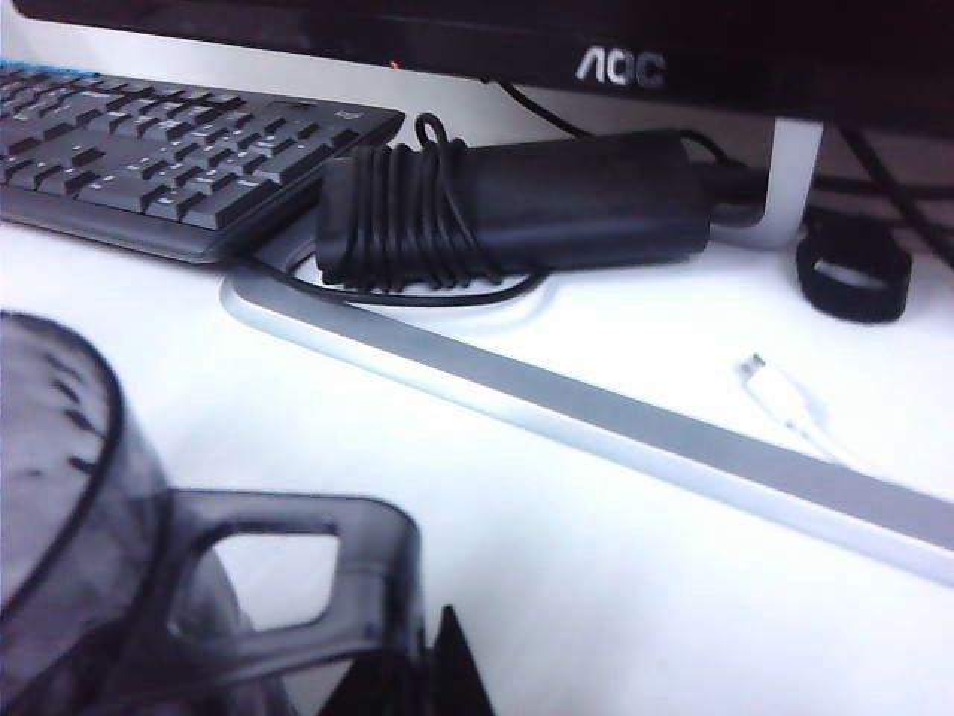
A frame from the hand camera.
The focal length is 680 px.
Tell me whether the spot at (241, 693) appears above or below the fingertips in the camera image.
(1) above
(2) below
2
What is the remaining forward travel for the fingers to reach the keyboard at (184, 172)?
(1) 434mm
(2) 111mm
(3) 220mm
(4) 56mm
3
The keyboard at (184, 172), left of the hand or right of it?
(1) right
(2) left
2
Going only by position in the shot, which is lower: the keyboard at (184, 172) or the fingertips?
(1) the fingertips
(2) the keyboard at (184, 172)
1
